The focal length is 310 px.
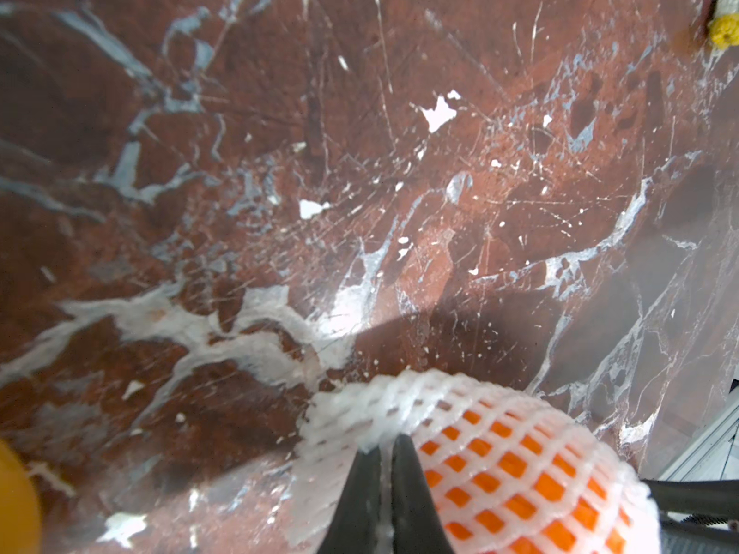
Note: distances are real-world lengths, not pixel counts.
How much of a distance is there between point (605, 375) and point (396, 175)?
0.635 feet

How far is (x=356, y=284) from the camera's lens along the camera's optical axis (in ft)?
0.326

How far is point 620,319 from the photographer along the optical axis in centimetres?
18.3

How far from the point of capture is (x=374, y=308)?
105 mm

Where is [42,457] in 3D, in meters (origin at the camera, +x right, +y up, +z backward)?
(-0.075, -0.039, -0.075)

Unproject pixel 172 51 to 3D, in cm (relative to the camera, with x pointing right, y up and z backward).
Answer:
(-4.1, 4.5, -6.7)

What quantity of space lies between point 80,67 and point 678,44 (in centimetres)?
23.1

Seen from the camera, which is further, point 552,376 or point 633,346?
point 633,346

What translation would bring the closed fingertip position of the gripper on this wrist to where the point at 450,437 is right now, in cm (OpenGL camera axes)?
(1.9, 0.5, 0.4)

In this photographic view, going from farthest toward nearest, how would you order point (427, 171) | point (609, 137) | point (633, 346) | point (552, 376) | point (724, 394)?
point (724, 394), point (633, 346), point (552, 376), point (609, 137), point (427, 171)

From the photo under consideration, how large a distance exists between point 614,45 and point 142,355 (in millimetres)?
196

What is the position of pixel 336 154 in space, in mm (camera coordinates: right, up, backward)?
(-9, 32, -87)

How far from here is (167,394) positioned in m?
0.084

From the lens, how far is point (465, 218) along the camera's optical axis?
4.41 inches

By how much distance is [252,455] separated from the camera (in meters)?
0.098

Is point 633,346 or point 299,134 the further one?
point 633,346

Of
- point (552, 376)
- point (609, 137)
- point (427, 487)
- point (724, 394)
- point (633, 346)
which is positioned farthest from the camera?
point (724, 394)

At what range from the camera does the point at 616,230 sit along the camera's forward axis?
15.7cm

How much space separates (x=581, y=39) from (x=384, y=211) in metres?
0.103

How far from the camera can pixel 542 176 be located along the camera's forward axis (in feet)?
0.405

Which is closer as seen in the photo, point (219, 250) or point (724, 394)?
point (219, 250)

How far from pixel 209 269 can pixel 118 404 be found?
38mm

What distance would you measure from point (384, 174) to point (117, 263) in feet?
0.230

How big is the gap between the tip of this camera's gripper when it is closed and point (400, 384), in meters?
0.021

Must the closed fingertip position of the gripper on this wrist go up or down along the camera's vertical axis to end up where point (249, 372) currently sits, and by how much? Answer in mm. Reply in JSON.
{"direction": "up", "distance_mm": 24}

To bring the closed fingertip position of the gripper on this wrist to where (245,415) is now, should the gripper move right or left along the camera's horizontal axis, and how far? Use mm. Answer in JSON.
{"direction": "left", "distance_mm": 42}

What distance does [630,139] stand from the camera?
0.143 metres
